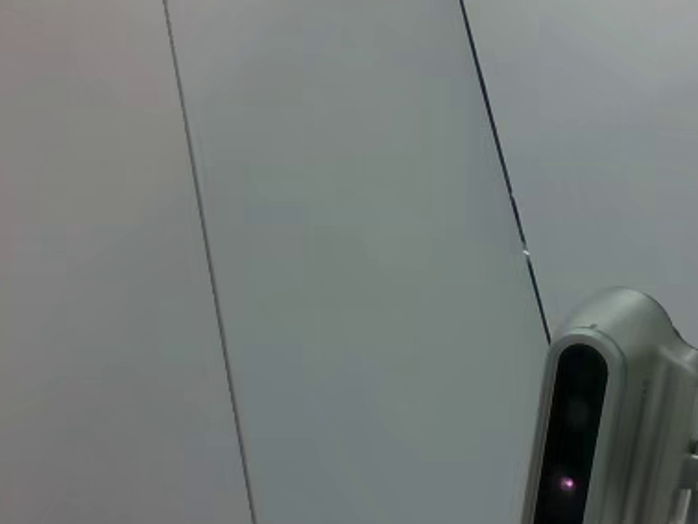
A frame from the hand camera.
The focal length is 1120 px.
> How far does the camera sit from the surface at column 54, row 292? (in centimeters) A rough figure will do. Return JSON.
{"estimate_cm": 49}
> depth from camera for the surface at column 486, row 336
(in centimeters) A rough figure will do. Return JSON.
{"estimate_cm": 77}
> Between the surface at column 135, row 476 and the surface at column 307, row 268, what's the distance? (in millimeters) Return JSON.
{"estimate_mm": 195}
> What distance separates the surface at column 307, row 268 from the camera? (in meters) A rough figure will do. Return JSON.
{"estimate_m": 0.65}
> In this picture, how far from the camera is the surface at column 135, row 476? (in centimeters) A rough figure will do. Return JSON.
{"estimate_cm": 49}
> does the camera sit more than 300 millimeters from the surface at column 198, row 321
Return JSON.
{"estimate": true}
